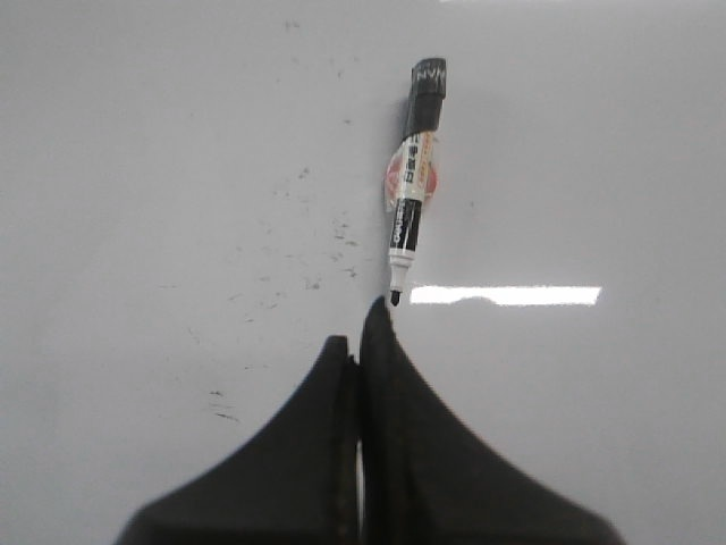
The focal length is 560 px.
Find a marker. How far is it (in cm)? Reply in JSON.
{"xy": [427, 93], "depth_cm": 31.1}
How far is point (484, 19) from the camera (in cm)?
34.4
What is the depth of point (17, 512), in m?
0.31
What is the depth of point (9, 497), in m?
0.31
